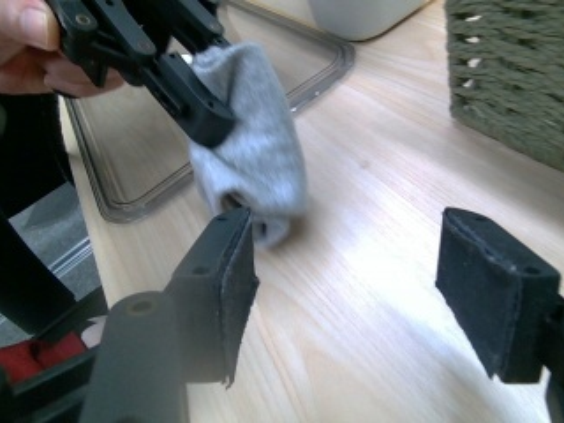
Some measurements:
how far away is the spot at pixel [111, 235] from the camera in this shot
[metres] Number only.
0.241
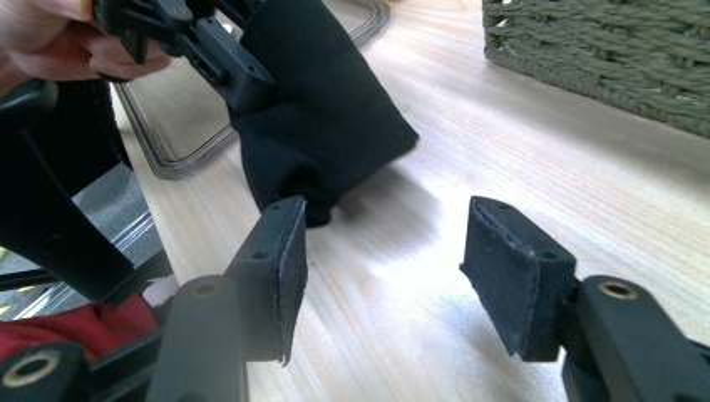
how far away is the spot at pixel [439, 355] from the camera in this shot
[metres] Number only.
0.123
